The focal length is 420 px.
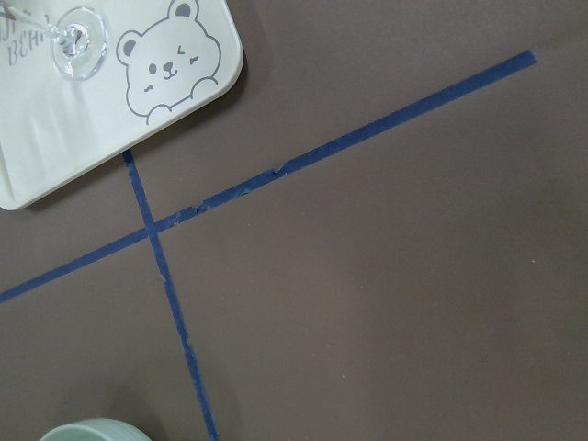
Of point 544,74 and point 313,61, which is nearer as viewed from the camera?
point 544,74

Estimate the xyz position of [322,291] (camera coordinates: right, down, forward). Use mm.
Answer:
(21, 56, 327)

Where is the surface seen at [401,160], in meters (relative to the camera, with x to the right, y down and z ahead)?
(0.076, -0.042, 0.306)

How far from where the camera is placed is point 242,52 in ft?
1.119

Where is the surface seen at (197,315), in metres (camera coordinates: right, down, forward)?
(-0.084, 0.083, 0.365)

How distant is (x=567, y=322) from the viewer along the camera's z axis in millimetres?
270

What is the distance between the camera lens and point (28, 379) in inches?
17.19

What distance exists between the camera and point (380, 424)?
0.311 meters

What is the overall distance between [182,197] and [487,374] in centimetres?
27.2

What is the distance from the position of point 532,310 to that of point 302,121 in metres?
0.209

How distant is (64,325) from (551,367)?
0.419 metres

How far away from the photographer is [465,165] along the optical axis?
0.291 metres

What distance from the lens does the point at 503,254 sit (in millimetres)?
283

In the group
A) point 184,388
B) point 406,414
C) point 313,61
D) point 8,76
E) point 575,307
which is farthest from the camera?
point 8,76

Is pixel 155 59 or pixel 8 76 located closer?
pixel 155 59

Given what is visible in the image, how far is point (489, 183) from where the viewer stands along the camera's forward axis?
11.26 inches

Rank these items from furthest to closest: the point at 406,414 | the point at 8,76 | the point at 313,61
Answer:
the point at 8,76 > the point at 313,61 > the point at 406,414

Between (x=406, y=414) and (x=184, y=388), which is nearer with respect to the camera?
(x=406, y=414)

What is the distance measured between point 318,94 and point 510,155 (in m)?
0.144

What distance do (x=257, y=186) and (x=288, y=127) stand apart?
0.054 meters

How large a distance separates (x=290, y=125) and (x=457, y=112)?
0.123 metres

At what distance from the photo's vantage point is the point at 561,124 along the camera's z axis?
0.271m

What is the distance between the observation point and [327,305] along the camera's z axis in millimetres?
325
